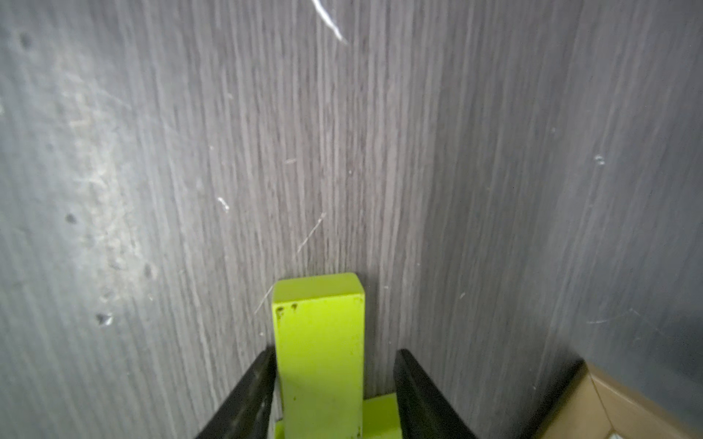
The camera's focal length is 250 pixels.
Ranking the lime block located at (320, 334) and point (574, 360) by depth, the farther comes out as point (574, 360).
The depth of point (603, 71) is 8.8 centimetres.
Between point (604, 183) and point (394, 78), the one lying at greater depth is point (604, 183).
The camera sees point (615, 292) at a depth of 11.7 centimetres.
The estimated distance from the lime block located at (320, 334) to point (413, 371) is 3.2 centimetres.
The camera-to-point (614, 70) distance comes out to 8.8 centimetres.
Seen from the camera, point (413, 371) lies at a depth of 7.8 centimetres.
